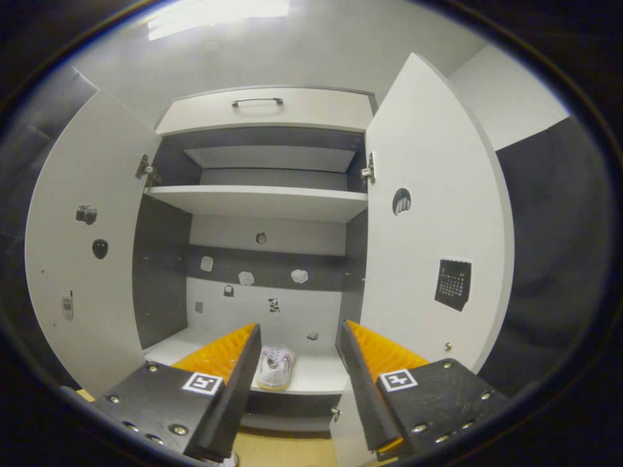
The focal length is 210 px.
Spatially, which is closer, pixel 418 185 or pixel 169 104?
pixel 418 185

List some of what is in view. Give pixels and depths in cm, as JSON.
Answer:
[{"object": "handle", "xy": [257, 101], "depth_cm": 37.0}, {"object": "shoe cabinet", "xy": [265, 201], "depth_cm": 42.4}]

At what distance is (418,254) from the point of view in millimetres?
186

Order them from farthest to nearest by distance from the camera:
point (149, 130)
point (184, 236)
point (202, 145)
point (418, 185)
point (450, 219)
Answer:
1. point (184, 236)
2. point (202, 145)
3. point (149, 130)
4. point (418, 185)
5. point (450, 219)

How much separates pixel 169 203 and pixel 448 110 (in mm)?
604

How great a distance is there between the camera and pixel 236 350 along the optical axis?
3.77 inches

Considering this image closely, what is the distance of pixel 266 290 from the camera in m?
0.586

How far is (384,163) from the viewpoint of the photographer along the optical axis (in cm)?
28.8

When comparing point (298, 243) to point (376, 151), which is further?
point (298, 243)

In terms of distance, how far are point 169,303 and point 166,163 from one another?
0.436m

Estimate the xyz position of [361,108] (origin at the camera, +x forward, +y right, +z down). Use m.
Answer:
(0.380, 0.117, -0.319)

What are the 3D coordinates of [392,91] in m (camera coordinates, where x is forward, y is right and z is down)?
(0.225, 0.127, -0.244)

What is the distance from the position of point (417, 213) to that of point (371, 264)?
0.142 m

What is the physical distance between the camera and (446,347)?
111mm

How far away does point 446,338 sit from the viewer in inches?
4.59

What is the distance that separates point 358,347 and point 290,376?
403 mm

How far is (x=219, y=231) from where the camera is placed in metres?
0.605

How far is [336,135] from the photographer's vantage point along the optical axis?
1.298 ft
